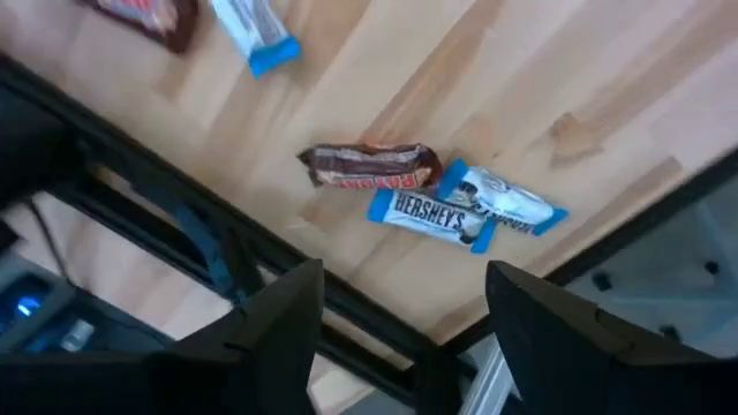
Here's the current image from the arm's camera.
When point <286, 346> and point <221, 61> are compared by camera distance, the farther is point <221, 61>.
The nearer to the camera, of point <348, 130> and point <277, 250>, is point <348, 130>.
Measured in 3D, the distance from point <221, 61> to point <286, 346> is twenty-two centimetres.
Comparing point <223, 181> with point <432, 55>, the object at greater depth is point <223, 181>.
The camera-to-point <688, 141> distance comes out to twenty-four centimetres.
